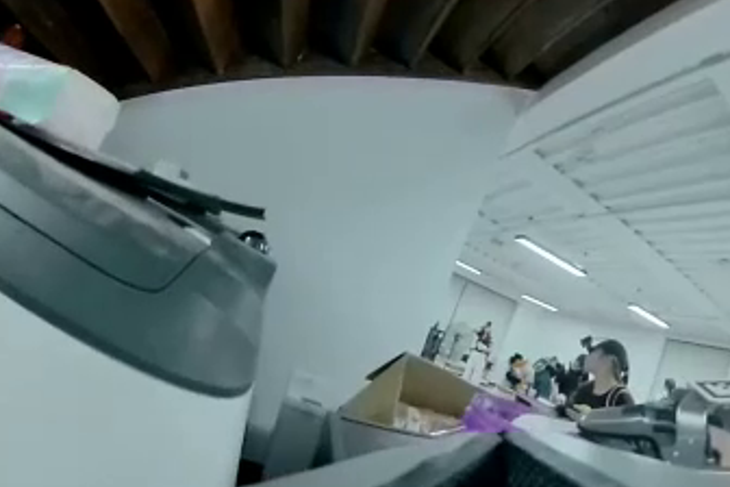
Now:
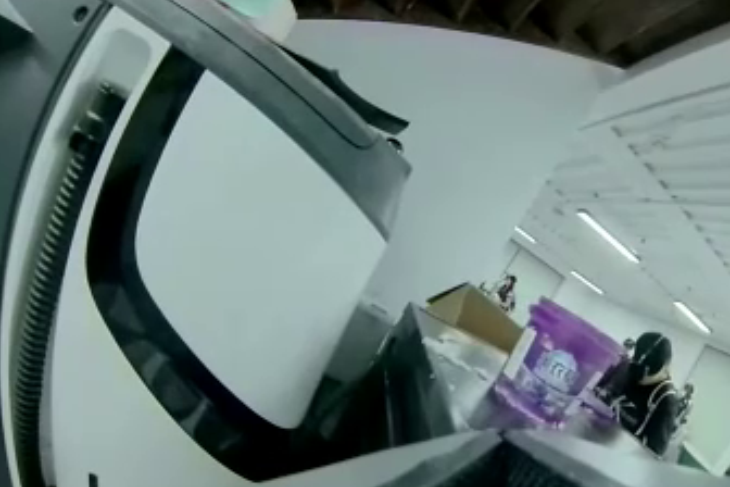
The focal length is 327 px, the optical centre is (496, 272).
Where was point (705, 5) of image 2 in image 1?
[608, 10]
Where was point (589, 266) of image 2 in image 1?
[539, 286]
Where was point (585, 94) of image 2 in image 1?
[500, 122]
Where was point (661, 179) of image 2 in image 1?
[592, 192]
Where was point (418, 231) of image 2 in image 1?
[341, 301]
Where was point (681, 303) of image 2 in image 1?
[634, 305]
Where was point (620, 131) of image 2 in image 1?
[543, 153]
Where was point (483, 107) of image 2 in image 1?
[394, 153]
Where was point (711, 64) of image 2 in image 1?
[624, 70]
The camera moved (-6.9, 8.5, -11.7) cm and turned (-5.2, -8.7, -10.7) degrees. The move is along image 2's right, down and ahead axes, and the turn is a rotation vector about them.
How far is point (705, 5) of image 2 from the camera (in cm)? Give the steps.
Same point in image 1: (608, 10)
Lens distortion: too large to triangulate
Depth by eye ≈ 111.5 cm
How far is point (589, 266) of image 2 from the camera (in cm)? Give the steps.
Same point in image 1: (539, 286)
Lens distortion: small
Corrected for the turn = (539, 286) rotated by (5.2, 8.7, 10.7) degrees = (590, 269)
Parallax in y = 269 - 266 = 3 px, too small to triangulate
Depth by eye ≈ 533.9 cm
